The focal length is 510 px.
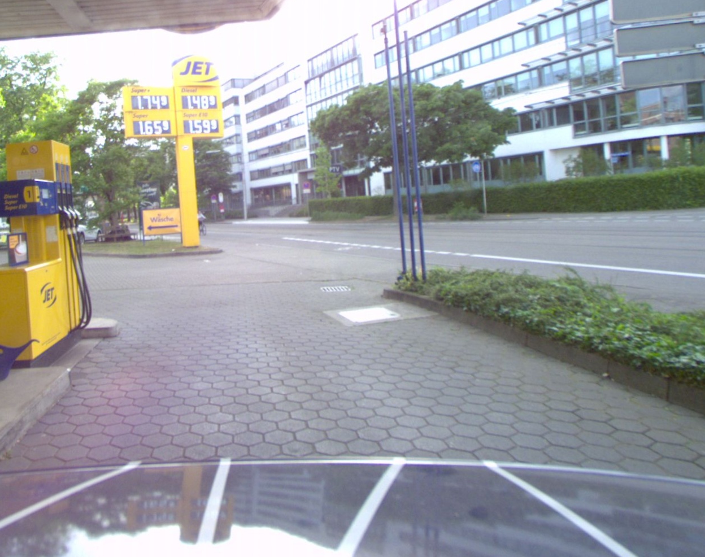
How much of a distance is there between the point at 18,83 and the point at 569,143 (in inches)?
2145

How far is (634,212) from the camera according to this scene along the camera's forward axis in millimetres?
28838

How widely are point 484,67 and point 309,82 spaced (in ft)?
85.3

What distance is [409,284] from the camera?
28.6 ft

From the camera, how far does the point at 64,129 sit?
2200 cm

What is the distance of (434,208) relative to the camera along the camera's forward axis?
3915 centimetres

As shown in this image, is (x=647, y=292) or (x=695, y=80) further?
(x=647, y=292)

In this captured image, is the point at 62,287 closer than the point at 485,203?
Yes

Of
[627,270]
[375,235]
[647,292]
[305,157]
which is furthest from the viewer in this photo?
[305,157]

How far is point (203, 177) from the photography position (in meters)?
59.9

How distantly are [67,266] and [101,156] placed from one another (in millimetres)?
20601

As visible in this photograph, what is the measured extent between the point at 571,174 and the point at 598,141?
4.34 metres

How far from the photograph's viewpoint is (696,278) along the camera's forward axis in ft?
37.3

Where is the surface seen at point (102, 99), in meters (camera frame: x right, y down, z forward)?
(-13.36, -9.51, 24.55)

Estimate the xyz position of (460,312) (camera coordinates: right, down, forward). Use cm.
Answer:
(125, 38, 708)

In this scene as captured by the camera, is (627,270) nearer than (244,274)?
Yes

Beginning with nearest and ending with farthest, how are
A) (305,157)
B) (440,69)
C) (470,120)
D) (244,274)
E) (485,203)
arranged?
1. (244,274)
2. (470,120)
3. (485,203)
4. (440,69)
5. (305,157)

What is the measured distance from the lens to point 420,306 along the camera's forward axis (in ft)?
26.4

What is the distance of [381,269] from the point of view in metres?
14.2

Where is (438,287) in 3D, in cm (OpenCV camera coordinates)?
(118, 9, 842)

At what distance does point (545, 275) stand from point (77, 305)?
1006 centimetres

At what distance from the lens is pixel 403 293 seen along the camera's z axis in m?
8.49

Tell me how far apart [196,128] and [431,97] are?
1750cm
